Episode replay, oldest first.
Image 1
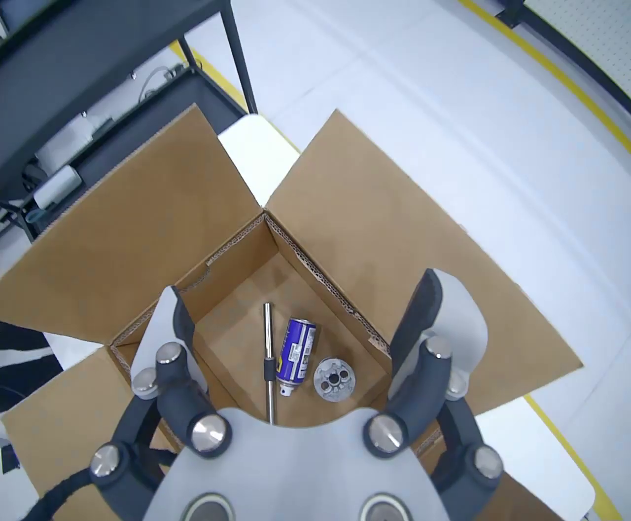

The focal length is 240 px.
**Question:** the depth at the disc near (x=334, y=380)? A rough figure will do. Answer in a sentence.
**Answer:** It's roughly 33 cm from the lens.

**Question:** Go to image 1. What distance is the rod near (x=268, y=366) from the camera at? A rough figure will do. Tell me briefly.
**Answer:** 37 cm, roughly.

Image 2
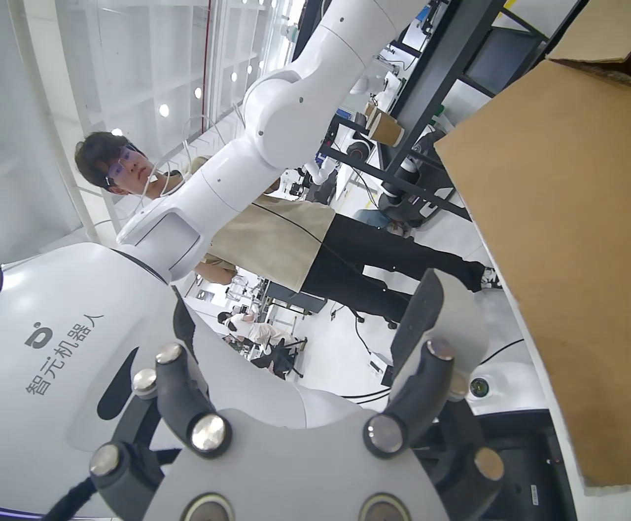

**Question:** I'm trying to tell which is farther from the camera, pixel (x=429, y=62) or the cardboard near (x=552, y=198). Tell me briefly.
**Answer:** Pixel (x=429, y=62).

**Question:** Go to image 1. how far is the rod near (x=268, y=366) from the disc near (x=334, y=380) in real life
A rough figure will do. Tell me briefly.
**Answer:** Straight line: 10 cm.

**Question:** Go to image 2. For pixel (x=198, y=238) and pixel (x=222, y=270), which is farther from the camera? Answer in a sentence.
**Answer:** It would be pixel (x=222, y=270).

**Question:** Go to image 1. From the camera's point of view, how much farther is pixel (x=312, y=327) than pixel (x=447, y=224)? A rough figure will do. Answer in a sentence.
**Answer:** It's 16 cm farther away.

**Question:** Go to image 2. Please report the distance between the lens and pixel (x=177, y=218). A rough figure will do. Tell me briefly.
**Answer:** 36 cm or so.

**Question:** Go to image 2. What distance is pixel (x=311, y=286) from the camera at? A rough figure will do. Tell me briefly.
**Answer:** Roughly 88 cm.

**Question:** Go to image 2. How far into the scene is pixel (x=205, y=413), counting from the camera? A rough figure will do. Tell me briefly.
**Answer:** Somewhere near 6 cm.

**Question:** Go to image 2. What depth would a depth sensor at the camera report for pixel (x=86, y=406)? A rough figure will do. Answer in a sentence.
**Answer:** I'd estimate 19 cm.

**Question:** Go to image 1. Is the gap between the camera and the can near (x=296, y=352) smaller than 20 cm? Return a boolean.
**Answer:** false

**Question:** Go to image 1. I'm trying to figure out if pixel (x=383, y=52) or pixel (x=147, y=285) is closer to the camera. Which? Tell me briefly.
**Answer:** Going with pixel (x=147, y=285).

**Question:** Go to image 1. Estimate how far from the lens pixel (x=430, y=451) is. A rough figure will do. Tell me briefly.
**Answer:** About 23 cm from the camera.

